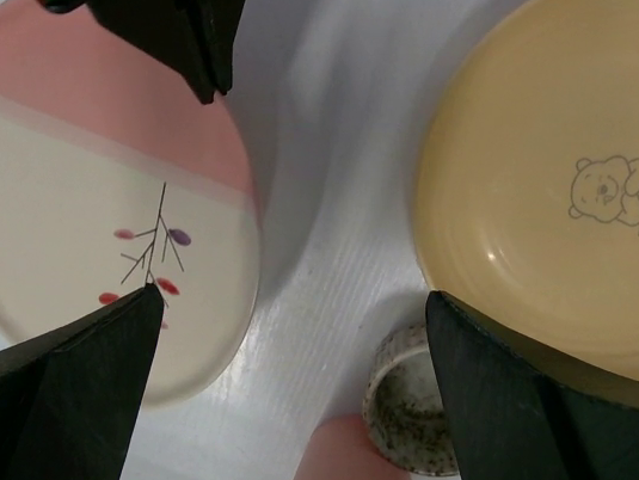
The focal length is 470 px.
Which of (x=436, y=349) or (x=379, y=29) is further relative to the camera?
(x=379, y=29)

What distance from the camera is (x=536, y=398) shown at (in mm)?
76

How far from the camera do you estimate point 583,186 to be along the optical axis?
9.14 inches

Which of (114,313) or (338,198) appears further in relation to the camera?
(338,198)

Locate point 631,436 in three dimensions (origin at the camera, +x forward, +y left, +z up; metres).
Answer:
(0.054, -0.036, -0.023)

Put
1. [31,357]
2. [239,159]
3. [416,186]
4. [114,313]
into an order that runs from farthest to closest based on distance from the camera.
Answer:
1. [239,159]
2. [416,186]
3. [114,313]
4. [31,357]

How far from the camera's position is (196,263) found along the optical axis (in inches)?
10.41

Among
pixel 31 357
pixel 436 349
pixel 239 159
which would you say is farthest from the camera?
pixel 239 159

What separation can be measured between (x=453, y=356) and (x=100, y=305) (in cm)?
22.9

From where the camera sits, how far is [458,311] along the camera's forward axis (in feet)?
0.394

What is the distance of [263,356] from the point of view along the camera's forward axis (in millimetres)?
275

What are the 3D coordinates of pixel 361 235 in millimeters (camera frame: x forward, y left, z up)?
(254, -23, 2)

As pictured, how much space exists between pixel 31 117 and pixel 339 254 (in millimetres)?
188

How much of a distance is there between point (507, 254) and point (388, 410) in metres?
0.108

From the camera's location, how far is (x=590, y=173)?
231mm

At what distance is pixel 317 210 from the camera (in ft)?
0.832

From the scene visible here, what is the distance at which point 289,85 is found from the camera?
241 mm

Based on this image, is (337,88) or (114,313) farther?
(337,88)

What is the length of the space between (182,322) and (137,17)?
0.609 ft

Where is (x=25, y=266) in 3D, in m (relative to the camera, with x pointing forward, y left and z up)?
(0.280, 0.179, -0.017)

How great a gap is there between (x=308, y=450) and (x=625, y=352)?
6.98 inches

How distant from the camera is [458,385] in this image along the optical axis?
11.7cm

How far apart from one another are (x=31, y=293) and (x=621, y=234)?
0.335m
